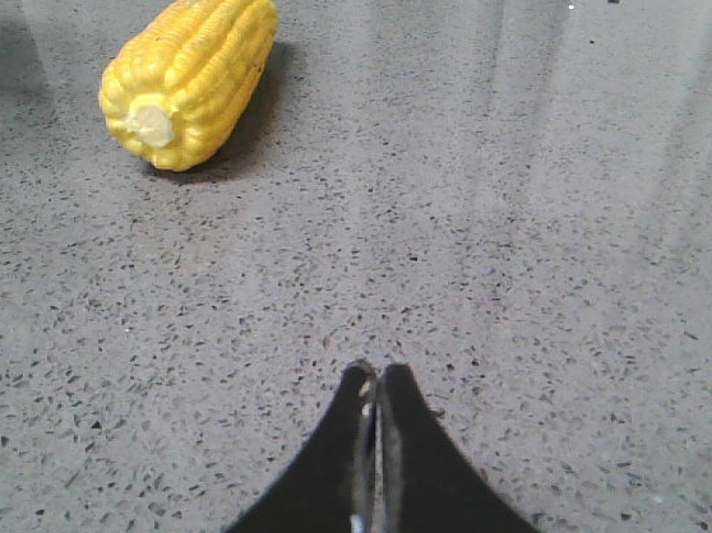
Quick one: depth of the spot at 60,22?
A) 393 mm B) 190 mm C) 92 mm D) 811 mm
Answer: A
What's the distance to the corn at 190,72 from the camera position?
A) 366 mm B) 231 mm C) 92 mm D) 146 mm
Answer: B
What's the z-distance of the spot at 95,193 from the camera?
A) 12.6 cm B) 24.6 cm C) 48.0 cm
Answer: B
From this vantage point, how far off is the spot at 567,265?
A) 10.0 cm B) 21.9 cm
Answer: B
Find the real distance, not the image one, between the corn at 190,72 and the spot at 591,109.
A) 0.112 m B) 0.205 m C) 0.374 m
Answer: B
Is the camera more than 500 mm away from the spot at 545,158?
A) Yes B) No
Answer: B
